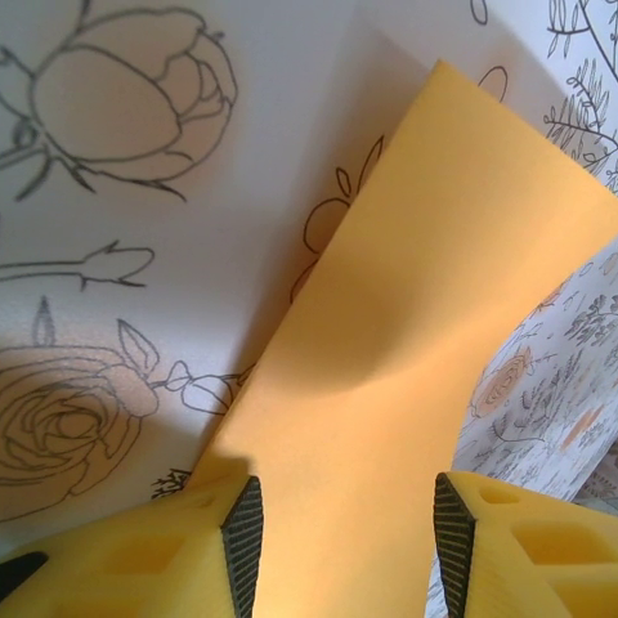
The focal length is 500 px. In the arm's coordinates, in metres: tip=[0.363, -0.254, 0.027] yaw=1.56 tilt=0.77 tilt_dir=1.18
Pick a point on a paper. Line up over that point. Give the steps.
Paper: pixel (437, 283)
Where the gripper would land: (311, 457)
Offset right in the picture ≈ 0.029 m
Offset up in the picture ≈ 0.031 m
Picture right, in the arm's axes = (cos(yaw), sin(yaw)) = (cos(1.56), sin(1.56)) = (0.011, 1.000)
Picture up, in the arm's axes = (-sin(yaw), cos(yaw)) = (-1.000, 0.011)
Move = offset right · picture right + offset up · picture up = 0.029 · (0.011, 1.000) + 0.031 · (-1.000, 0.011) = (-0.031, 0.029) m
Goal = tip + move = (0.363, -0.254) + (-0.031, 0.029) = (0.332, -0.225) m
Distance to move = √((-0.031)² + 0.029²) = 0.042 m
Lined up to begin with (within 0.02 m)? 0.042 ≥ 0.02, so no
